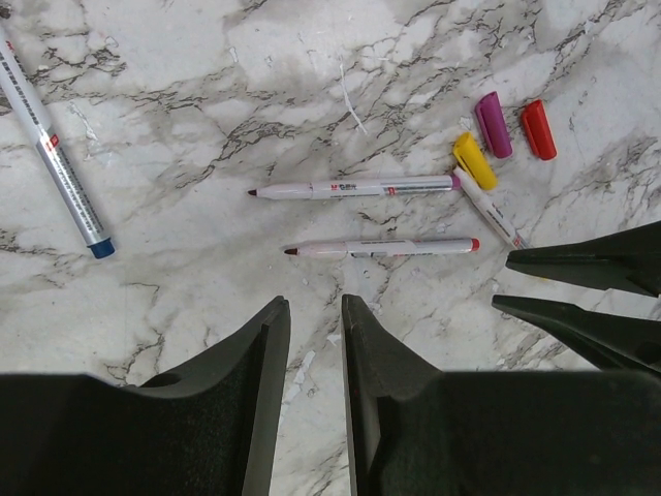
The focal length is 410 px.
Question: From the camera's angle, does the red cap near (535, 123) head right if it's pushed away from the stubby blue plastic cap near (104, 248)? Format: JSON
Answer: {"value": "yes"}

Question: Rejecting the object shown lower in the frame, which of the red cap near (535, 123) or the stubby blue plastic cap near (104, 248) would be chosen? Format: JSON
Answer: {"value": "the red cap"}

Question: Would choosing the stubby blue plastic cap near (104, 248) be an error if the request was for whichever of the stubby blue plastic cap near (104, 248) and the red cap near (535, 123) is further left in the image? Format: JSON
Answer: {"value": "no"}

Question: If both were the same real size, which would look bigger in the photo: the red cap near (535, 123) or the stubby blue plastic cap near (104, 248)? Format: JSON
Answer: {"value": "the stubby blue plastic cap"}

